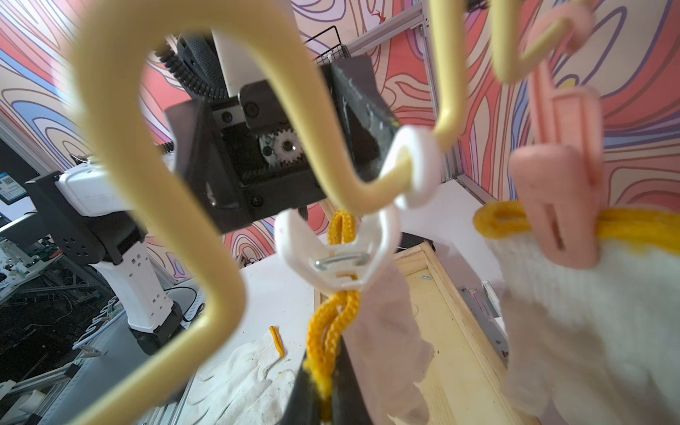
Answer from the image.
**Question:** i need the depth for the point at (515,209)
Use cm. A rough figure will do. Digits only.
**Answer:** 12

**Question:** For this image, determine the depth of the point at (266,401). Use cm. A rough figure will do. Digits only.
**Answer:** 39

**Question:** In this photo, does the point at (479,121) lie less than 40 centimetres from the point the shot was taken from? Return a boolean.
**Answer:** false

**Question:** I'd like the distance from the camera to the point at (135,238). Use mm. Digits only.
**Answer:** 392

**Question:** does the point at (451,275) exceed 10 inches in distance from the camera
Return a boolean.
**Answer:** true

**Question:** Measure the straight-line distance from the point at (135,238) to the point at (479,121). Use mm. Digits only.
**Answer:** 690

